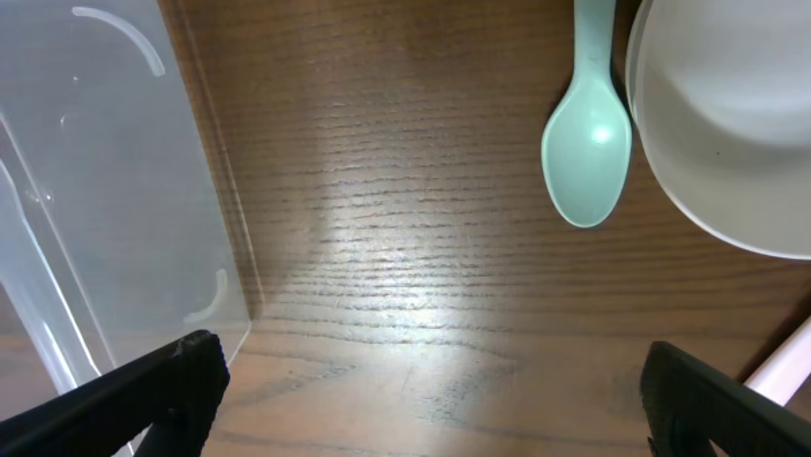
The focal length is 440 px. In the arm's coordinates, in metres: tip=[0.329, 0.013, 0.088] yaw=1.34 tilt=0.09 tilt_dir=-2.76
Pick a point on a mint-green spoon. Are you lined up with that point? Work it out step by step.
Mint-green spoon: pixel (588, 146)
Spot straight below the gripper: (441, 212)
Gap right in the picture ≈ 0.055 m
Gap up in the picture ≈ 0.033 m
Picture right, in the arm's axes = (cos(yaw), sin(yaw)) = (cos(1.34), sin(1.34)) = (0.229, 0.973)
Picture up, in the arm's axes = (-sin(yaw), cos(yaw)) = (-0.973, 0.229)
Move = gap right × picture right + gap up × picture up = 0.055 × (0.229, 0.973) + 0.033 × (-0.973, 0.229) = (-0.020, 0.061) m
Goal = tip + move = (0.329, 0.013) + (-0.020, 0.061) = (0.309, 0.074) m
Length of the move = √((-0.020)² + 0.061²) = 0.064 m
Lined up (within 0.02 m)? 0.064 ≥ 0.02, so no
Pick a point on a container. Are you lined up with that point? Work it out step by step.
Container: pixel (82, 161)
Spot straight below the gripper: (441, 212)
Gap right in the picture ≈ -0.161 m
Gap up in the picture ≈ 0.020 m
Picture right, in the arm's axes = (cos(yaw), sin(yaw)) = (cos(1.34), sin(1.34)) = (0.229, 0.973)
Picture up, in the arm's axes = (-sin(yaw), cos(yaw)) = (-0.973, 0.229)
Move = gap right × picture right + gap up × picture up = -0.161 × (0.229, 0.973) + 0.020 × (-0.973, 0.229) = (-0.056, -0.152) m
Goal = tip + move = (0.329, 0.013) + (-0.056, -0.152) = (0.273, -0.139) m
Length of the move = √((-0.056)² + (-0.152)²) = 0.162 m
Lined up (within 0.02 m)? 0.162 ≥ 0.02, so no
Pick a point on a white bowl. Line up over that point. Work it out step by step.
White bowl: pixel (755, 108)
Spot straight below the gripper: (441, 212)
Gap right in the picture ≈ 0.116 m
Gap up in the picture ≈ 0.048 m
Picture right, in the arm's axes = (cos(yaw), sin(yaw)) = (cos(1.34), sin(1.34)) = (0.229, 0.973)
Picture up, in the arm's axes = (-sin(yaw), cos(yaw)) = (-0.973, 0.229)
Move = gap right × picture right + gap up × picture up = 0.116 × (0.229, 0.973) + 0.048 × (-0.973, 0.229) = (-0.020, 0.124) m
Goal = tip + move = (0.329, 0.013) + (-0.020, 0.124) = (0.309, 0.137) m
Length of the move = √((-0.020)² + 0.124²) = 0.126 m
Lined up before moving (within 0.02 m)? 0.126 ≥ 0.02, so no
